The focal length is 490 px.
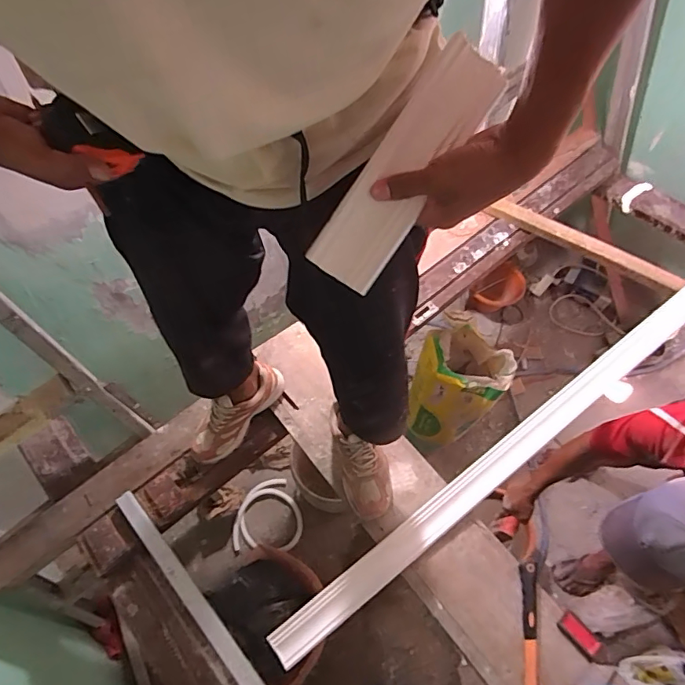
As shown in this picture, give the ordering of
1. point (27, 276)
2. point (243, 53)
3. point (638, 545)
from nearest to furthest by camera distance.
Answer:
1. point (243, 53)
2. point (638, 545)
3. point (27, 276)

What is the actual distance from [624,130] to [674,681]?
1797 millimetres

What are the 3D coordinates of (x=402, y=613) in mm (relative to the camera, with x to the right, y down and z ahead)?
(205, 938, 1677)

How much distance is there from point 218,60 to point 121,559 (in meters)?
1.120

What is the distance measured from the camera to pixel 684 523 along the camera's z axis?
2.764 ft

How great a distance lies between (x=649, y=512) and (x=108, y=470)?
1.148 meters

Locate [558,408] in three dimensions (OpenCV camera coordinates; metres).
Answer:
(0.525, 0.160, 1.205)

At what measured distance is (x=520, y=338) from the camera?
7.134 ft

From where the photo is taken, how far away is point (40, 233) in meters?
0.980

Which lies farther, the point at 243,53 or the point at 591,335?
the point at 591,335

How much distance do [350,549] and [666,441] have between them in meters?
1.083

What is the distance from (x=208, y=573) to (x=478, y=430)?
1.149m

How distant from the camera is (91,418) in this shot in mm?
1285

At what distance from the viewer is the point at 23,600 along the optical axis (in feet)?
4.179

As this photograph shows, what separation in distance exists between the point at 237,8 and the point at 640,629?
210.5 cm

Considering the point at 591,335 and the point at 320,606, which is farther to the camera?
the point at 591,335

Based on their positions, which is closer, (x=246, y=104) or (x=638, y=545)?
(x=246, y=104)

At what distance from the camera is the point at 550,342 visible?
7.137 feet

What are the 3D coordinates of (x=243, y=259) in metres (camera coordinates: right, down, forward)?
(-0.147, -0.121, 0.709)

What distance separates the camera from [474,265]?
1.466 metres

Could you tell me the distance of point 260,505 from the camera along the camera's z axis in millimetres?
1806

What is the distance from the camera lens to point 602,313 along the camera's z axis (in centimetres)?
217.7

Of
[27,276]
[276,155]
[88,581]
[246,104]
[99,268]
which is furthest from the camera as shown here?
[88,581]
